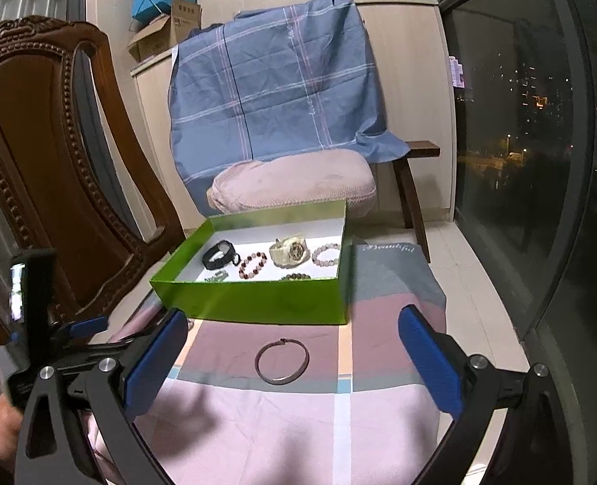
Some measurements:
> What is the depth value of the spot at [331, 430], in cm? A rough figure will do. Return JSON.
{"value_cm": 19}
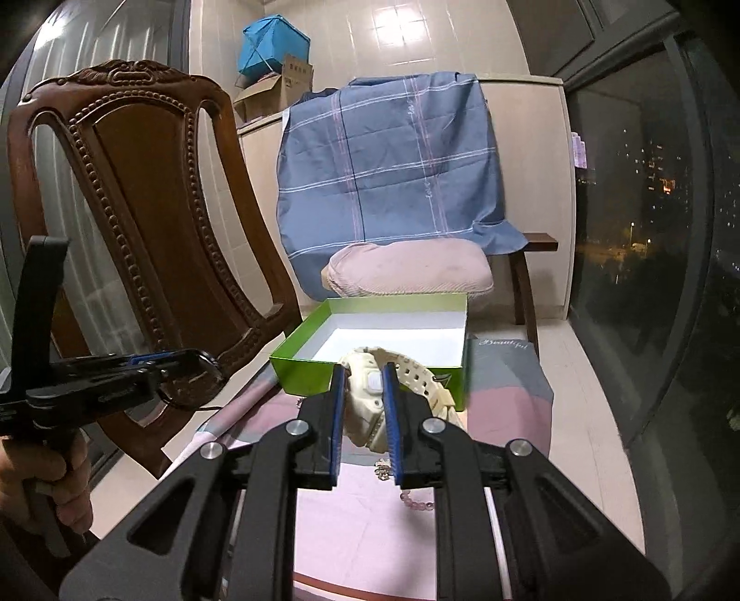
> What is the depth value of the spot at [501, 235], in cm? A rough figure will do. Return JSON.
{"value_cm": 91}
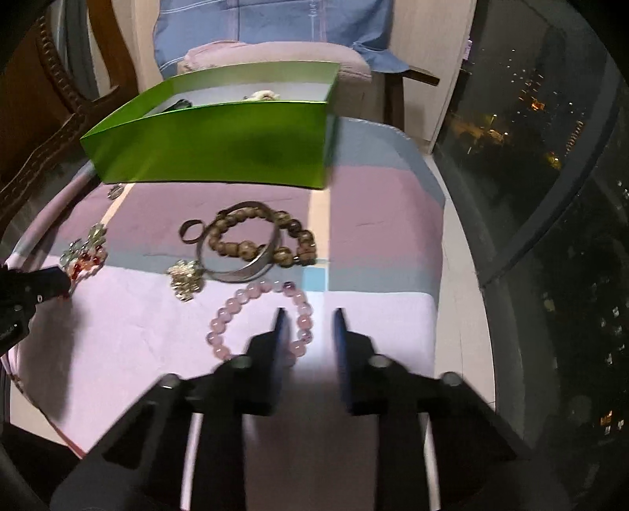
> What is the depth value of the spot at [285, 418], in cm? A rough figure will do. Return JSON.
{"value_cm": 10}
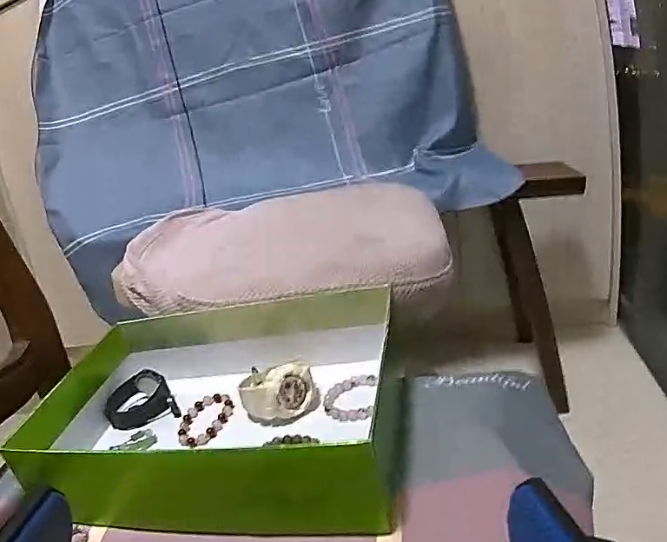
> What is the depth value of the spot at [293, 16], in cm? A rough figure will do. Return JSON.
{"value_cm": 103}
